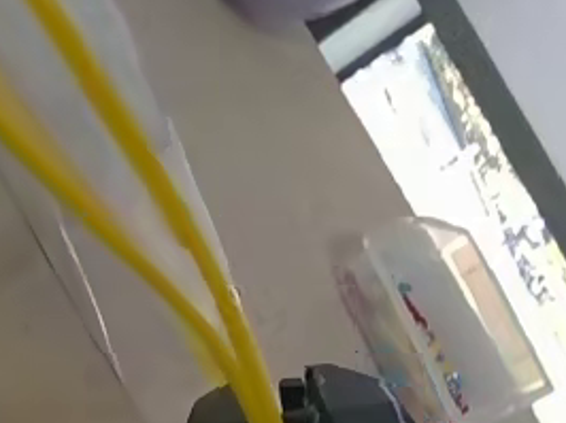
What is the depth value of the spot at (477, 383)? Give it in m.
It's about 0.407 m away.
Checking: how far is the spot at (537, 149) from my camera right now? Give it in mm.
Maybe 734 mm.
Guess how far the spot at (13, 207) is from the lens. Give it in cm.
21.3 cm or so.
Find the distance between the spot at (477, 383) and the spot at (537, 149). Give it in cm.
I'd say 37.2 cm.
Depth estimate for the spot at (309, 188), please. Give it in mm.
419 mm from the camera.
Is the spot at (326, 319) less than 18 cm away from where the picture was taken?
no
